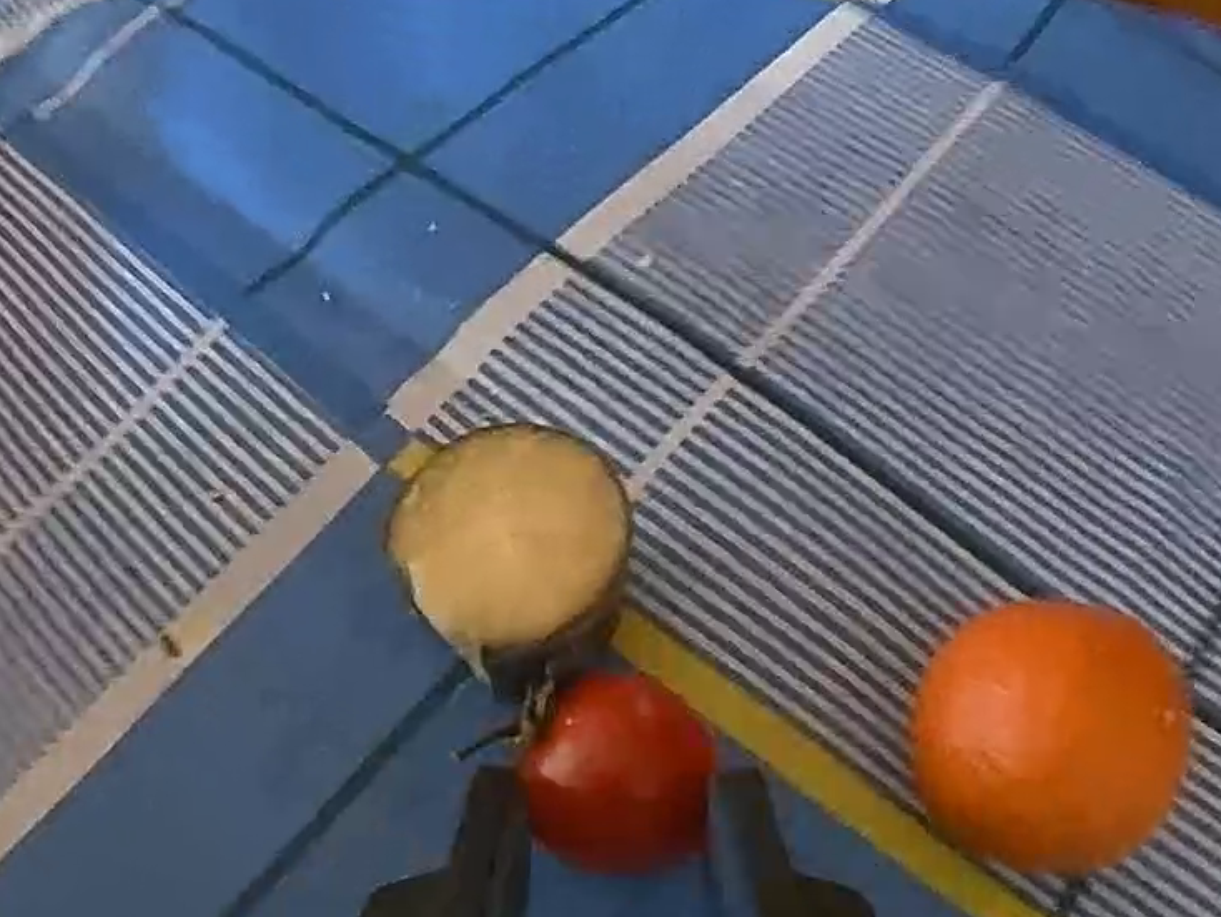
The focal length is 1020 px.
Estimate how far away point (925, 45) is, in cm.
20.8
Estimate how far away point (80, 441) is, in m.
0.16
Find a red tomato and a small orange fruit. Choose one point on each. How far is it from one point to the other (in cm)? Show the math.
Red tomato: pixel (621, 763), depth ≈ 12.3 cm
Small orange fruit: pixel (1047, 711), depth ≈ 11.3 cm
Difference in the image plane ≈ 5.1 cm
Depth difference = 12.3 − 11.3 = 1.0 cm
Distance = √(difference in the image plane² + depth difference²) = √(5.1² + 1.0²) = 5.2 cm
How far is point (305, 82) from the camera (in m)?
0.20
